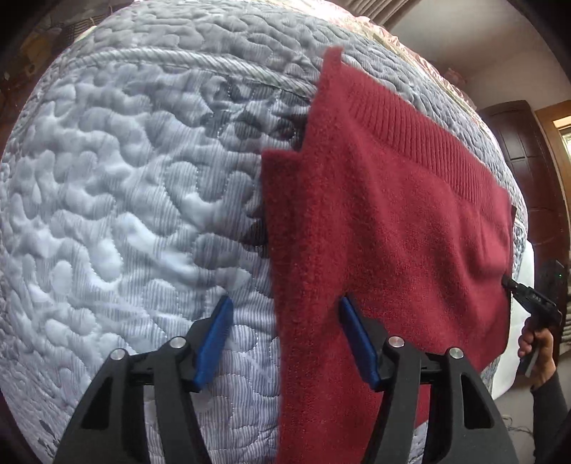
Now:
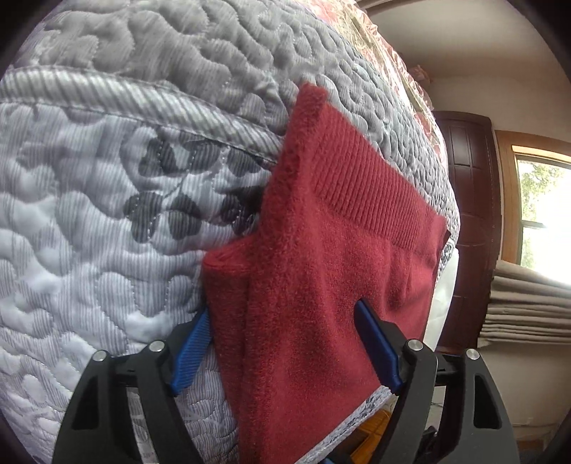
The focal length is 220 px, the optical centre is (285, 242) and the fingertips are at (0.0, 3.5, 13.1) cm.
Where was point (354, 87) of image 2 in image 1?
[374, 62]
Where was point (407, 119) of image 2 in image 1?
[434, 88]
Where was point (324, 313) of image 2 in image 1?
[386, 228]
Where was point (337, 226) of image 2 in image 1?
[386, 153]
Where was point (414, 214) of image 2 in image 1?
[469, 166]
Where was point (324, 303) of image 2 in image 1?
[385, 217]
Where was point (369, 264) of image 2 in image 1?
[429, 193]
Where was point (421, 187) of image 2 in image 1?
[470, 150]
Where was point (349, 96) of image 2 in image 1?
[371, 66]
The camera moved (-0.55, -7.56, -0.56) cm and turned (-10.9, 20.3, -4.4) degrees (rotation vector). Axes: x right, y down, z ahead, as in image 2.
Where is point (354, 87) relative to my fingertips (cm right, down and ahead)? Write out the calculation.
In image 1: (374, 62)
Lens distortion: too large to triangulate
Depth by eye: about 14.7 cm
Right of the camera: about 5.9 cm
Down from the camera: about -13.3 cm
From the fingertips = (right, down, depth) - fingertips = (5.9, -13.3, 14.7) - (0.0, 3.5, 13.1) = (5.9, -16.8, 1.6) cm
Between the fingers? no
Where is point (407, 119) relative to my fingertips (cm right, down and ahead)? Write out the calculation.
In image 1: (434, 88)
Lens distortion: too large to triangulate
Depth by eye: about 21.0 cm
Right of the camera: about 15.1 cm
Down from the camera: about -15.4 cm
From the fingertips = (right, down, depth) - fingertips = (15.1, -15.4, 21.0) - (0.0, 3.5, 13.1) = (15.1, -18.9, 7.9) cm
Between the fingers? no
